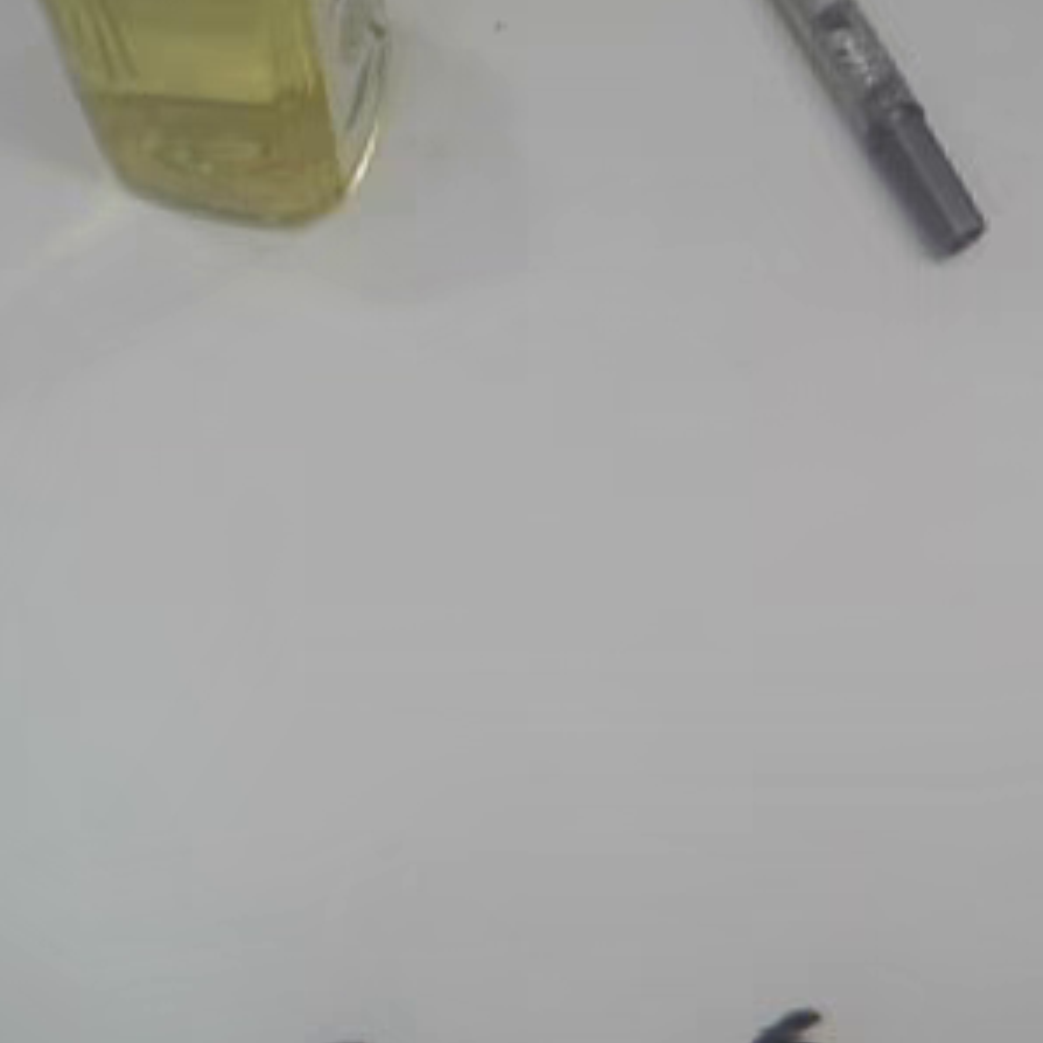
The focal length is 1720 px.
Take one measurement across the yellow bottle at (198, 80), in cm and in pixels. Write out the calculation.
True span ≈ 6.8 cm
Edges: (71, 80), (386, 80)
Span in pixels = 386 − 71 = 315 px
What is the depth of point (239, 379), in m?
0.378
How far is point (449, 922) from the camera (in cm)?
35.4
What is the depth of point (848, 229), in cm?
38.9
